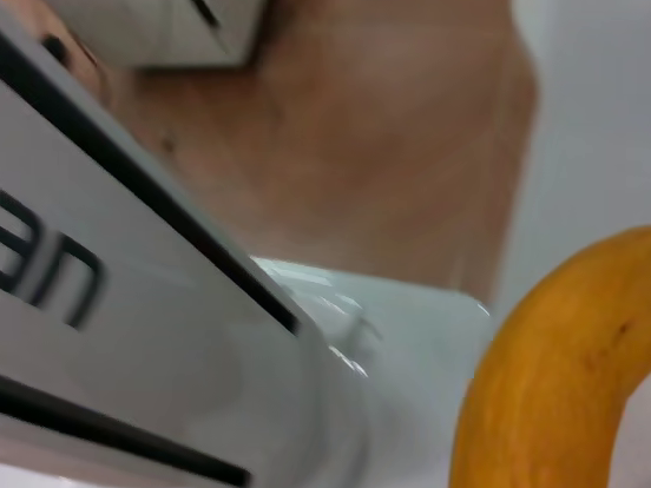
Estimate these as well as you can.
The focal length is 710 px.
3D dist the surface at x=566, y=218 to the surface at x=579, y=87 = 0.055 m
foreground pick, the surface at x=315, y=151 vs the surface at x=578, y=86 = the surface at x=578, y=86
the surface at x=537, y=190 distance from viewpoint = 0.280 m
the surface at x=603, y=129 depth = 0.278 m
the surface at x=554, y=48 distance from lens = 0.294 m
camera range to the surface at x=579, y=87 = 0.286 m
